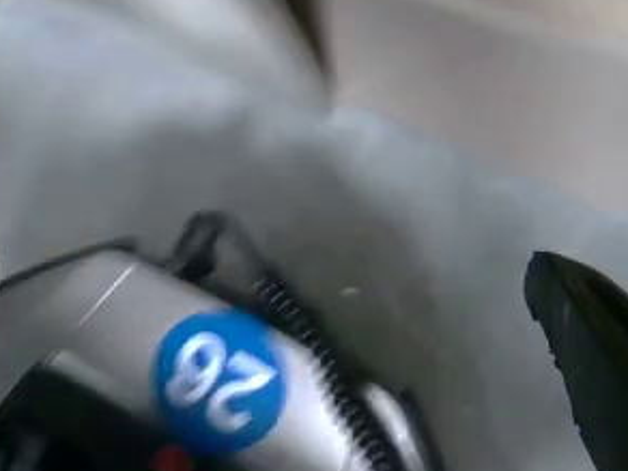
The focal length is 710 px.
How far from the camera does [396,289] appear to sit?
27.93 inches

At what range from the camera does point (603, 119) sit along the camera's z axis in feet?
1.766

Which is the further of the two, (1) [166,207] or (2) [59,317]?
(1) [166,207]

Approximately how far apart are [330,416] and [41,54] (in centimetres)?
55.1

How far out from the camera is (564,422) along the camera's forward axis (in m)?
0.678

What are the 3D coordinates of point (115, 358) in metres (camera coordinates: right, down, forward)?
(-0.147, 0.090, 0.502)

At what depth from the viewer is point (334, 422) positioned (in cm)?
46.8

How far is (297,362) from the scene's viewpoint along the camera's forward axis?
47.6 cm

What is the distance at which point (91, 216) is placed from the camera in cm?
76.5

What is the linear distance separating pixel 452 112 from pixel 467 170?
0.380 ft

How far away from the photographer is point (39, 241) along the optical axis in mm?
777

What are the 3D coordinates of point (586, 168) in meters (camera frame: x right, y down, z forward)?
(0.207, -0.050, 0.583)

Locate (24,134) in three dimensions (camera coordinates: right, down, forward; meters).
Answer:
(-0.332, -0.117, 0.780)

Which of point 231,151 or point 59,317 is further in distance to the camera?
point 231,151

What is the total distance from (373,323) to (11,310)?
0.350 meters

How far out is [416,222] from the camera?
70.8 cm

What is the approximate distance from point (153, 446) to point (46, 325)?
124mm

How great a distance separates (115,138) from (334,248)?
0.269 meters

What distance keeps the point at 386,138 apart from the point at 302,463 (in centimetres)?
35.8

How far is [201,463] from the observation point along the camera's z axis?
0.488 metres
